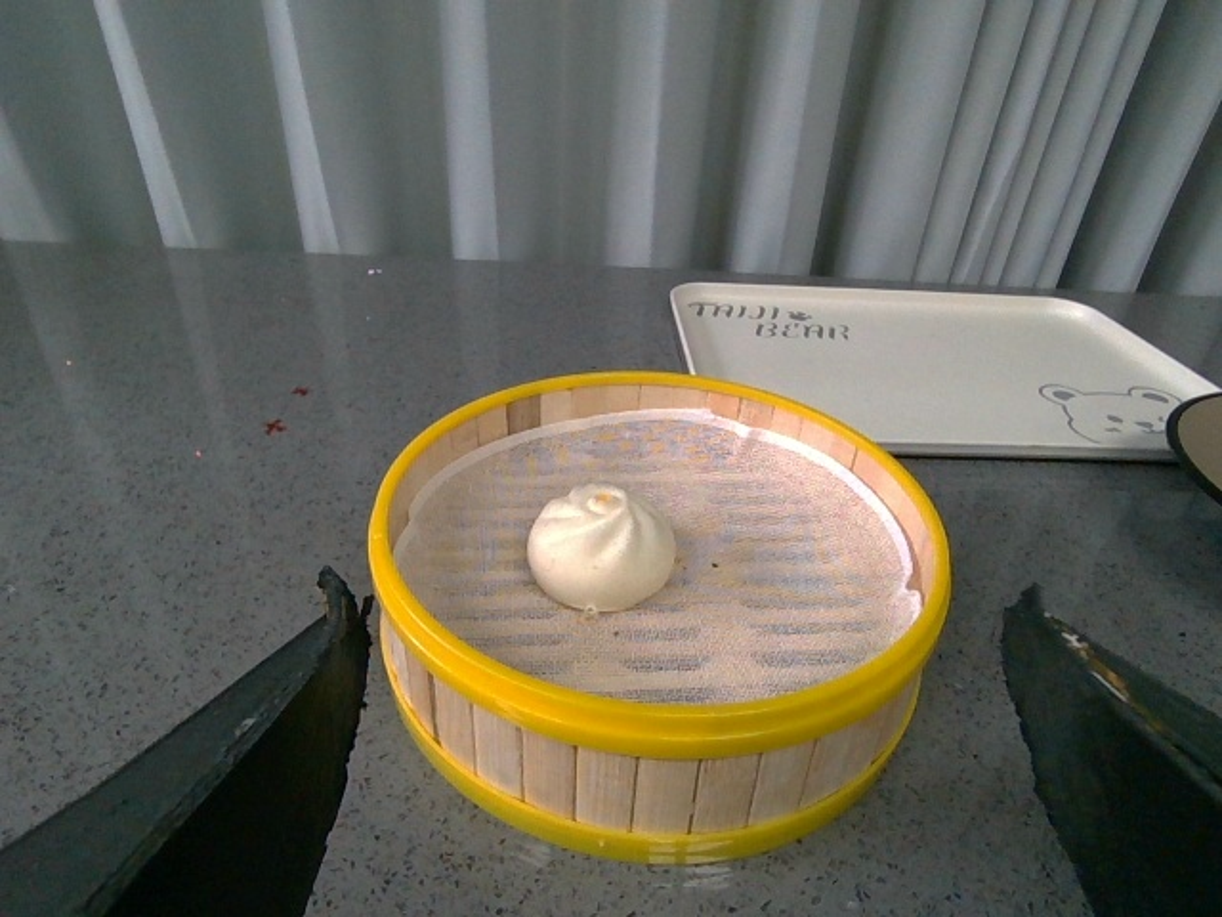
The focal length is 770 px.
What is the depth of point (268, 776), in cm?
7.4
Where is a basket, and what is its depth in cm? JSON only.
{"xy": [650, 730], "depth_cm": 20.6}
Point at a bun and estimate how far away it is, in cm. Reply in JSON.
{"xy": [598, 547], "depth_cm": 28.6}
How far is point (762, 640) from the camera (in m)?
0.289
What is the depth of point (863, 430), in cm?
49.2
